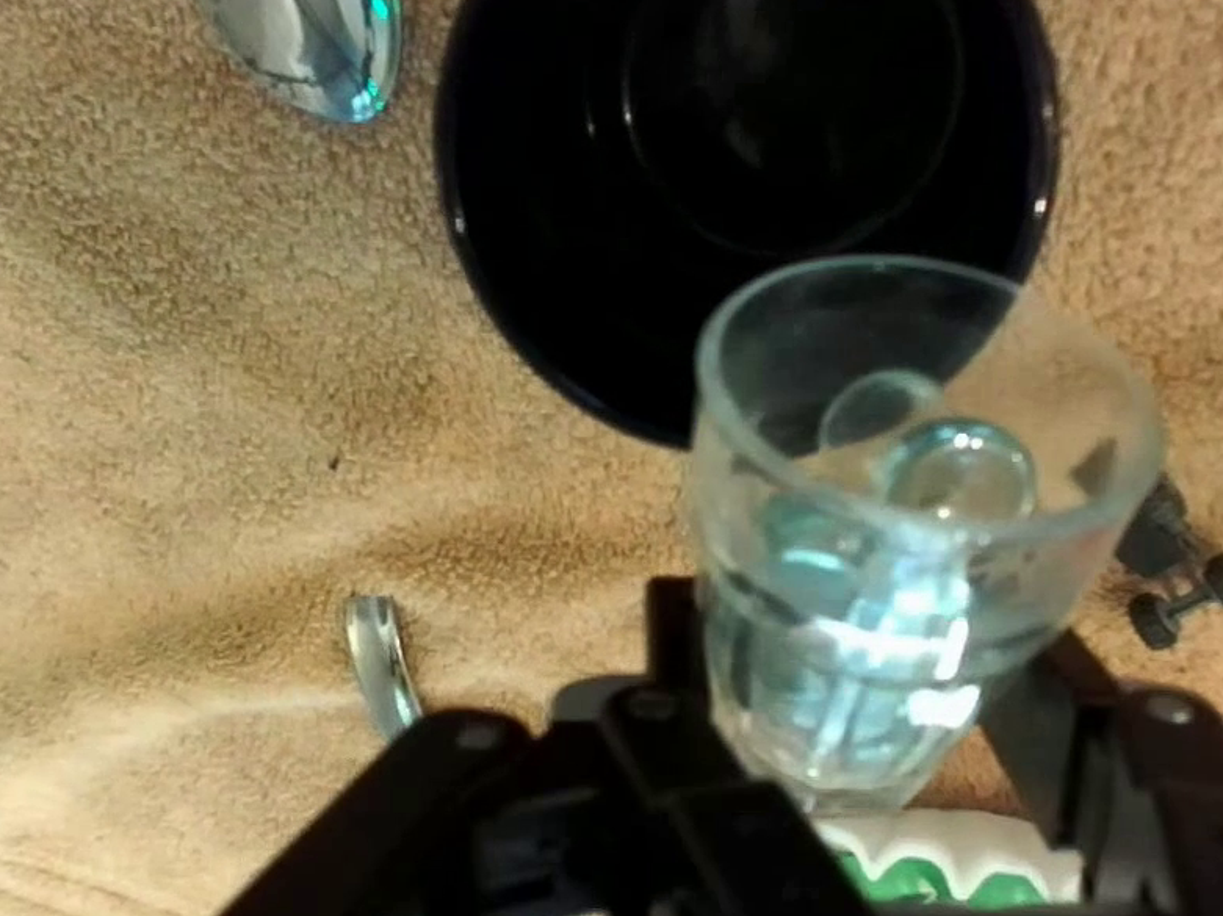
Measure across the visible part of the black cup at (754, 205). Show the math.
Actual size: about 8.2 cm
Edges: (442, 205), (1053, 205)
Size in the image = 1053 - 442 = 611 px
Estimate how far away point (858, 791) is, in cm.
15.3
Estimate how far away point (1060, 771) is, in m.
0.137
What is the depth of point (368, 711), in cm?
33.2
